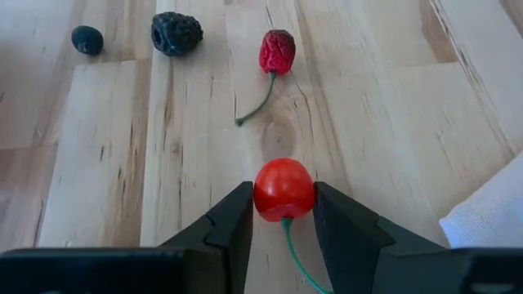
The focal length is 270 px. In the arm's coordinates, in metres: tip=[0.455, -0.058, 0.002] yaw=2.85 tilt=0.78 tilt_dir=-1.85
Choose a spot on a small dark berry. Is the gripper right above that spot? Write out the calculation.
Small dark berry: pixel (87, 40)
Going straight down, the gripper lands at: (288, 195)
Offset right in the image ≈ -0.107 m
Offset up in the image ≈ 0.088 m
Image right, in the arm's axes = (cos(yaw), sin(yaw)) = (cos(2.85), sin(2.85)) = (-0.958, 0.287)
Image up, in the arm's axes = (-sin(yaw), cos(yaw)) = (-0.287, -0.958)
Move = offset right * image right + offset up * image up = -0.107 * (-0.958, 0.287) + 0.088 * (-0.287, -0.958) = (0.077, -0.115) m
Goal = tip + move = (0.455, -0.058) + (0.077, -0.115) = (0.532, -0.173) m
Length of the move = sqrt(0.077^2 + (-0.115)^2) = 0.138 m
Lined up (within 0.02 m)? 0.138 >= 0.02, so no
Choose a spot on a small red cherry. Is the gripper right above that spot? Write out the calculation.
Small red cherry: pixel (284, 188)
Going straight down, the gripper lands at: (288, 195)
Offset right in the image ≈ -0.002 m
Offset up in the image ≈ -0.002 m
Image right, in the arm's axes = (cos(yaw), sin(yaw)) = (cos(2.85), sin(2.85)) = (-0.958, 0.287)
Image up, in the arm's axes = (-sin(yaw), cos(yaw)) = (-0.287, -0.958)
Move = offset right * image right + offset up * image up = -0.002 * (-0.958, 0.287) + (-0.002) * (-0.287, -0.958) = (0.002, 0.001) m
Goal = tip + move = (0.455, -0.058) + (0.002, 0.001) = (0.457, -0.057) m
Length of the move = sqrt(0.002^2 + 0.001^2) = 0.002 m
Lined up (within 0.02 m)? 0.002 < 0.02, so yes
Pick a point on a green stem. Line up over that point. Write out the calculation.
Green stem: pixel (296, 253)
Going straight down, the gripper lands at: (288, 195)
Offset right in the image ≈ 0.003 m
Offset up in the image ≈ -0.022 m
Image right, in the arm's axes = (cos(yaw), sin(yaw)) = (cos(2.85), sin(2.85)) = (-0.958, 0.287)
Image up, in the arm's axes = (-sin(yaw), cos(yaw)) = (-0.287, -0.958)
Move = offset right * image right + offset up * image up = 0.003 * (-0.958, 0.287) + (-0.022) * (-0.287, -0.958) = (0.003, 0.022) m
Goal = tip + move = (0.455, -0.058) + (0.003, 0.022) = (0.458, -0.036) m
Length of the move = sqrt(0.003^2 + 0.022^2) = 0.022 m
Lined up before the move (within 0.02 m)? 0.022 >= 0.02, so no
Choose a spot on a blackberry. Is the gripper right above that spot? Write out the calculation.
Blackberry: pixel (176, 33)
Going straight down, the gripper lands at: (288, 195)
Offset right in the image ≈ -0.055 m
Offset up in the image ≈ 0.085 m
Image right, in the arm's axes = (cos(yaw), sin(yaw)) = (cos(2.85), sin(2.85)) = (-0.958, 0.287)
Image up, in the arm's axes = (-sin(yaw), cos(yaw)) = (-0.287, -0.958)
Move = offset right * image right + offset up * image up = -0.055 * (-0.958, 0.287) + 0.085 * (-0.287, -0.958) = (0.028, -0.097) m
Goal = tip + move = (0.455, -0.058) + (0.028, -0.097) = (0.483, -0.155) m
Length of the move = sqrt(0.028^2 + (-0.097)^2) = 0.101 m
Lined up (within 0.02 m)? 0.101 >= 0.02, so no
